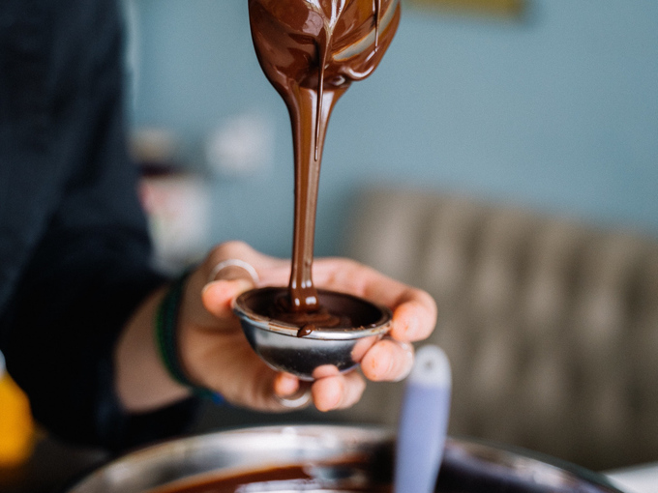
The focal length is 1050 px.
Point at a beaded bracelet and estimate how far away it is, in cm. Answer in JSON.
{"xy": [172, 338], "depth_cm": 50.2}
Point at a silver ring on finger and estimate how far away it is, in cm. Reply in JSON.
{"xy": [233, 264], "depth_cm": 46.4}
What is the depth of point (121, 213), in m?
0.619
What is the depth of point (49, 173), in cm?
57.2
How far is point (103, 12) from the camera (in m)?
0.601
